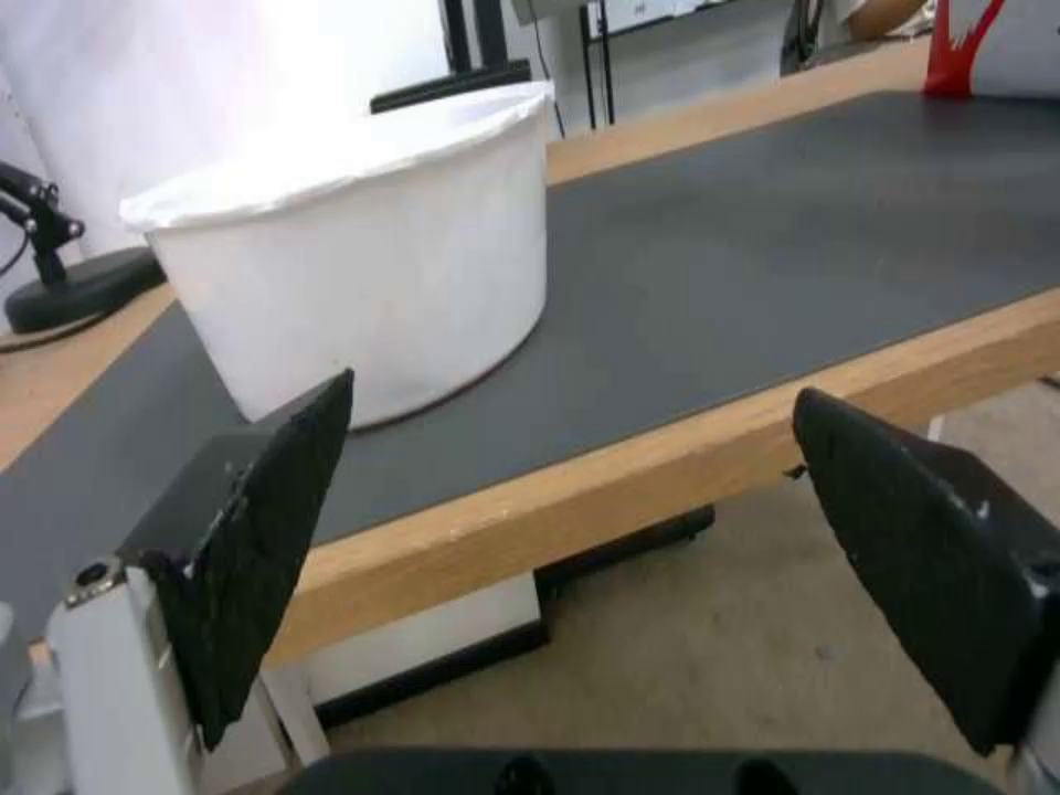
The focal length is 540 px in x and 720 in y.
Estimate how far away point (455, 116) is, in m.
0.382
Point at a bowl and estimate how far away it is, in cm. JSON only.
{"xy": [364, 264], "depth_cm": 23.1}
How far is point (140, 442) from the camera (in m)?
0.309
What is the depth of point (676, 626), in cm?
113.0
